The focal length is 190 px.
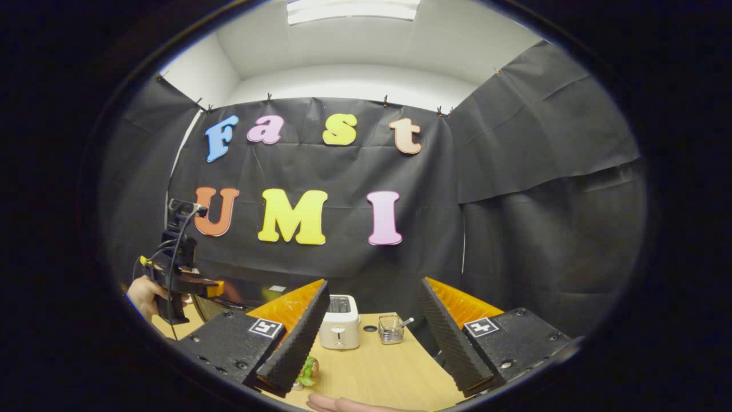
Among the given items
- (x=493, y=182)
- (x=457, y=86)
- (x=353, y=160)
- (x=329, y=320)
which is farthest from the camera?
(x=457, y=86)

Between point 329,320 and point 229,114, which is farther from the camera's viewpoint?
point 229,114

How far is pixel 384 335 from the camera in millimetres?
533

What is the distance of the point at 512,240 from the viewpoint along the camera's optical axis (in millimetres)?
621

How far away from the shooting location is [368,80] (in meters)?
1.124

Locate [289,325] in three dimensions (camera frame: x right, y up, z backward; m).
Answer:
(-0.042, -0.069, -0.073)

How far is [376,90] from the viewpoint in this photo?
109.8 centimetres

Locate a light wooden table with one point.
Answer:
(372, 366)

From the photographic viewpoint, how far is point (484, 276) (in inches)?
29.34

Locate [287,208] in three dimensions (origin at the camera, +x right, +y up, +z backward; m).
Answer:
(-0.419, 0.009, -0.878)

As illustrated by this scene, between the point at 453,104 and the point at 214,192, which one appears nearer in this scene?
the point at 214,192

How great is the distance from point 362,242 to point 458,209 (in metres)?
0.600

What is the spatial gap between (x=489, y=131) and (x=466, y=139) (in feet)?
0.608

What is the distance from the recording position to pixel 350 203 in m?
0.936

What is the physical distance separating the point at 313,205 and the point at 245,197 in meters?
0.389

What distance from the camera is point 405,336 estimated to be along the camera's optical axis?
0.578m

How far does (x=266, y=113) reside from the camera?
2.953ft

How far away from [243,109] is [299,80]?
0.543 meters
